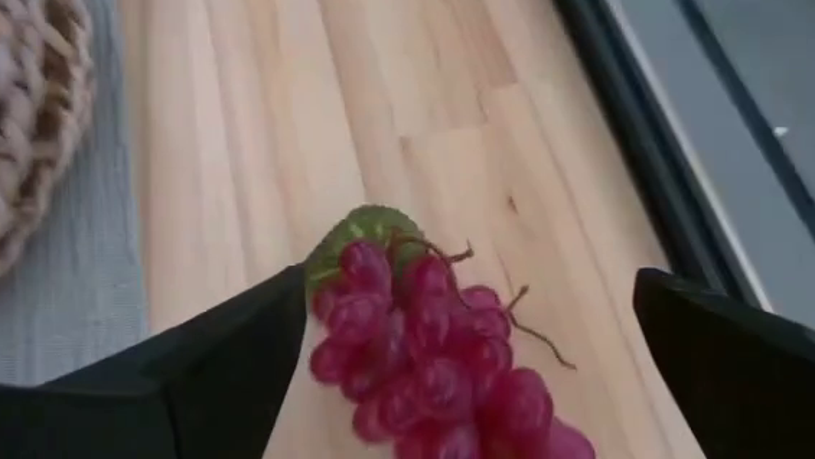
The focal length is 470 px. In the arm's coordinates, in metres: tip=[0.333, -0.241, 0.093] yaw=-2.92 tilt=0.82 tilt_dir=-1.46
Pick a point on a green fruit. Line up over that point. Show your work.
Green fruit: at (371, 223)
Going straight down, the gripper lands at: (449, 327)
Offset right in the image ~ -0.028 m
Offset up in the image ~ 0.043 m
Image right, in the arm's axes = (cos(yaw), sin(yaw)) = (cos(-2.92), sin(-2.92)) = (-0.976, -0.220)
Image up, in the arm's axes = (-sin(yaw), cos(yaw)) = (0.220, -0.976)
Move = offset right * image right + offset up * image up = -0.028 * (-0.976, -0.220) + 0.043 * (0.220, -0.976) = (0.037, -0.036) m
Goal = tip + move = (0.333, -0.241) + (0.037, -0.036) = (0.370, -0.277) m
Length of the move = sqrt(0.037**2 + (-0.036)**2) = 0.052 m
Lined up to begin with (within 0.02 m)? 0.052 >= 0.02, so no
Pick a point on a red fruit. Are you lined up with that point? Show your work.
Red fruit: at (329, 360)
Going straight down, the gripper lands at: (449, 327)
Offset right in the image ~ -0.039 m
Offset up in the image ~ -0.009 m
Image right, in the arm's axes = (cos(yaw), sin(yaw)) = (cos(-2.92), sin(-2.92)) = (-0.976, -0.220)
Image up, in the arm's axes = (-sin(yaw), cos(yaw)) = (0.220, -0.976)
Move = offset right * image right + offset up * image up = -0.039 * (-0.976, -0.220) + (-0.009) * (0.220, -0.976) = (0.036, 0.017) m
Goal = tip + move = (0.333, -0.241) + (0.036, 0.017) = (0.369, -0.224) m
Length of the move = sqrt(0.036**2 + 0.017**2) = 0.040 m
Lined up (within 0.02 m)? 0.040 >= 0.02, so no
